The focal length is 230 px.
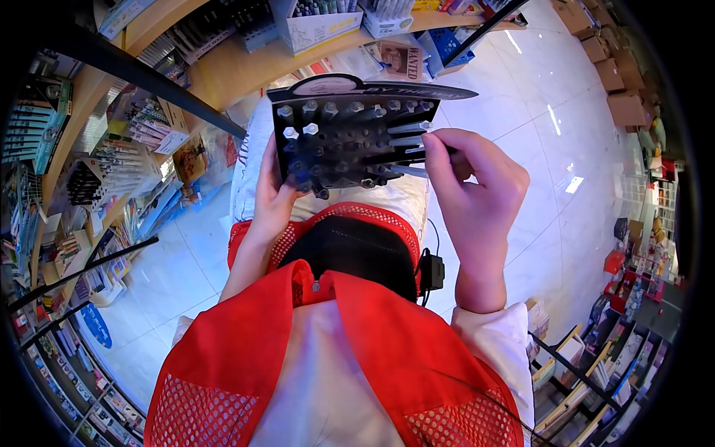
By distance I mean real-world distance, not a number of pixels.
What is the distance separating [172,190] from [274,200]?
735 millimetres

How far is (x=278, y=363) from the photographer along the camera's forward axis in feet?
0.536

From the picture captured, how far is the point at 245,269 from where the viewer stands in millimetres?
302

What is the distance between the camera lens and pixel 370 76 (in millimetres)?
795

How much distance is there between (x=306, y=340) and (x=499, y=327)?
22.8 centimetres

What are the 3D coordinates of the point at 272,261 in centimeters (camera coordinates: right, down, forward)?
(-12.2, 6.4, 37.6)

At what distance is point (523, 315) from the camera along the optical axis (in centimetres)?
22.4

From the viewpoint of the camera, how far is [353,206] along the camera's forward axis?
1.305 feet

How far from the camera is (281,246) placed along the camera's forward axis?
386 millimetres

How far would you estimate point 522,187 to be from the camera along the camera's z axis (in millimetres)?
109

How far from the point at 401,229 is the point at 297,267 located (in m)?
0.223

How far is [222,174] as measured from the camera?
79.9cm

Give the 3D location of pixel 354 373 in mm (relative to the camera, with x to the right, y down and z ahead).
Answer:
(10, 141, 182)

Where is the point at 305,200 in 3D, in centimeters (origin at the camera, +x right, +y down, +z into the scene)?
(-7.1, -4.2, 42.3)

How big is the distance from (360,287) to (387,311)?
4.1 cm

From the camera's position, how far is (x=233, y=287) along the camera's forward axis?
305mm
